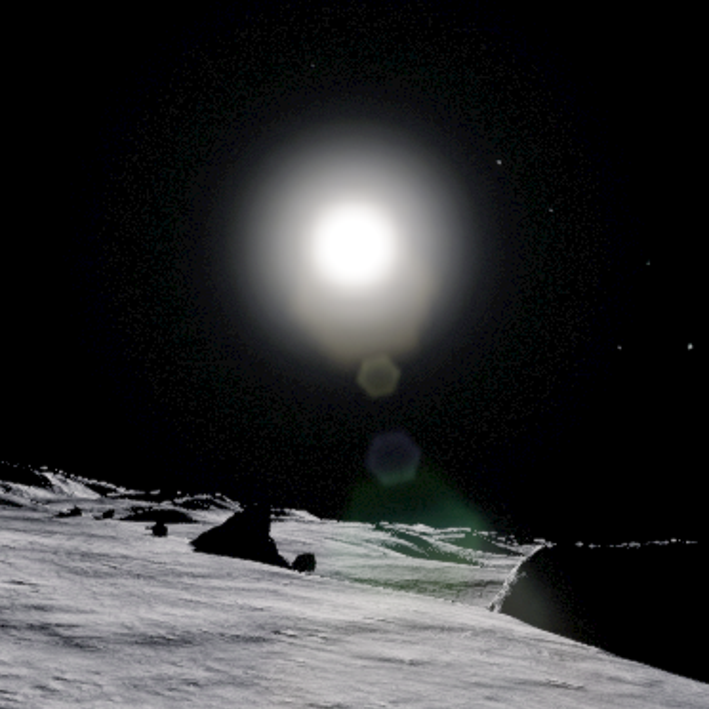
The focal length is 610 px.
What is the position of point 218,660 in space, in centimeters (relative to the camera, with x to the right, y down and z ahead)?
(-300, 696, 1305)

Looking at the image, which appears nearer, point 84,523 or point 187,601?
point 187,601

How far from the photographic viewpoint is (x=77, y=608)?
1831 centimetres

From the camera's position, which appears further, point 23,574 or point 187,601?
point 23,574

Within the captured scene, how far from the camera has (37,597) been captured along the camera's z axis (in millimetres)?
19815

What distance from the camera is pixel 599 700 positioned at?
12438 mm

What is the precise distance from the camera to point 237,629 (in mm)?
17074

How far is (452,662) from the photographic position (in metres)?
15.1

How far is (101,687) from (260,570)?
92.3 feet

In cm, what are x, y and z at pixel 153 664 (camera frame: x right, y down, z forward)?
(-416, 660, 1228)

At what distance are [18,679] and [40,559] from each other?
24239mm

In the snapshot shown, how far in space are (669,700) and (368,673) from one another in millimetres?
7184

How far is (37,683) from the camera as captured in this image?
1028cm

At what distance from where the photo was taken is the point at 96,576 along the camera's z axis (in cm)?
2685

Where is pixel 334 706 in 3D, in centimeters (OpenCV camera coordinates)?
(-34, 632, 1016)

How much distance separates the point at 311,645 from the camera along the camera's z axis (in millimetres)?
15762

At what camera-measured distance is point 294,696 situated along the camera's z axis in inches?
416

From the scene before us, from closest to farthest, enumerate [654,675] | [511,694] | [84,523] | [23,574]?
[511,694], [654,675], [23,574], [84,523]

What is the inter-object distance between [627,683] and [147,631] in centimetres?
1267

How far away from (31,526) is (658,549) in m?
53.7

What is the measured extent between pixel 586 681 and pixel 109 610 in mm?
14010

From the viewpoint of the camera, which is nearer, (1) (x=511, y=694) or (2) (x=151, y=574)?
(1) (x=511, y=694)

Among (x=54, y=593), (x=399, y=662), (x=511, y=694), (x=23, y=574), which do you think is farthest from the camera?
(x=23, y=574)
